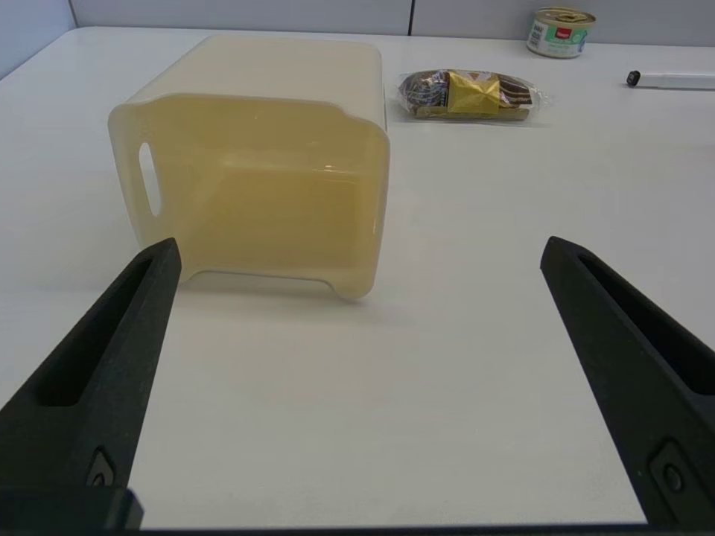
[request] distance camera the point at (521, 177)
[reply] 351 mm.
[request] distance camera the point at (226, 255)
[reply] 250 mm.
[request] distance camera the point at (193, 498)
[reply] 169 mm.
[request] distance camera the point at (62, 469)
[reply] 60 mm.
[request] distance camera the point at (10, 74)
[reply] 453 mm.
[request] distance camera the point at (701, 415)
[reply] 72 mm.
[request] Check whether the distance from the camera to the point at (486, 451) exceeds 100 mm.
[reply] Yes.
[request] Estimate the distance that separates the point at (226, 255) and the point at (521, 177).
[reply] 220 mm.
